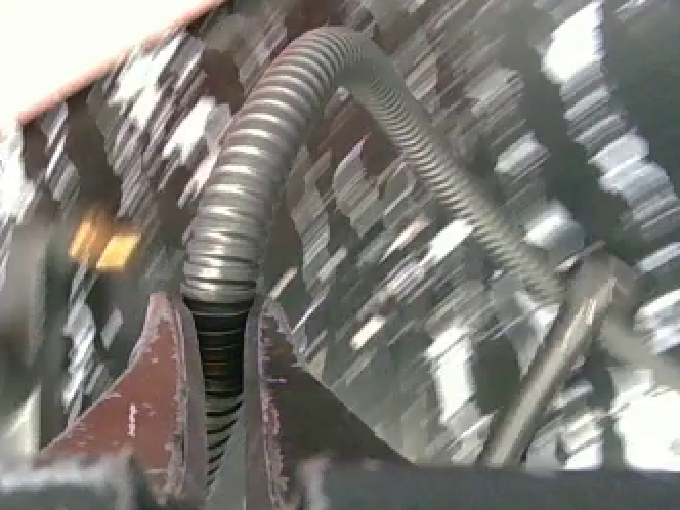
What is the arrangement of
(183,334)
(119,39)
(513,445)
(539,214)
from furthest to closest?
1. (119,39)
2. (539,214)
3. (513,445)
4. (183,334)

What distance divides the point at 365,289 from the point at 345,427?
284 mm

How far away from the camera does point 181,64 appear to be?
0.431m

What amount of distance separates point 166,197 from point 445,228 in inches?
5.92

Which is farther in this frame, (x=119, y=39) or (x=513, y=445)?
(x=119, y=39)

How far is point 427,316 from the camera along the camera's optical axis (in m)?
0.363

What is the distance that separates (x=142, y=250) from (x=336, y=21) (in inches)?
6.16

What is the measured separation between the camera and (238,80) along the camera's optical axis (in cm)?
41.7

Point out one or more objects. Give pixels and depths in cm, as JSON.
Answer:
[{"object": "black hose", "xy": [238, 199], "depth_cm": 14.2}]

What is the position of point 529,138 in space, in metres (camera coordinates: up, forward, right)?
(0.051, 0.360, 0.081)

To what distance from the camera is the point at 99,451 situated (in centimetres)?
8.2

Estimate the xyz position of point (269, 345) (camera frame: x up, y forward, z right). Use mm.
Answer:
(-13, 120, -11)

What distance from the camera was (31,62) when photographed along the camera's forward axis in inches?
17.36

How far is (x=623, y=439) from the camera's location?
1.081ft

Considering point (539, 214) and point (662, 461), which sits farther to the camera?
point (539, 214)

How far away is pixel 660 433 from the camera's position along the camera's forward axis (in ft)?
1.068

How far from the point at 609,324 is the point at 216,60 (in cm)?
23.4

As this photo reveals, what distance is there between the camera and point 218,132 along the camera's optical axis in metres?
0.416
